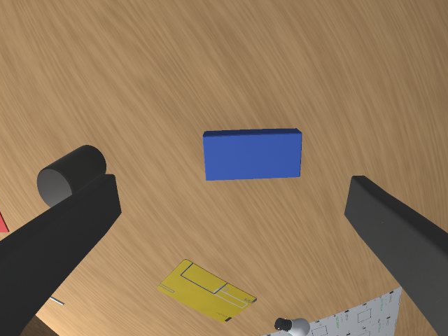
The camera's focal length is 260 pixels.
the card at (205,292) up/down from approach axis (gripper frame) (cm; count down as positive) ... +14.0
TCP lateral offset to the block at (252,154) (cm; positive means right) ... +1.2
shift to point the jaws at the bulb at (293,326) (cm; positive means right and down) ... (+6.6, +18.1)
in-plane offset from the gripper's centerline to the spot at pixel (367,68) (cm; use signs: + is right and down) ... (+9.6, -6.4)
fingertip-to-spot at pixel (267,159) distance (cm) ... 6.1
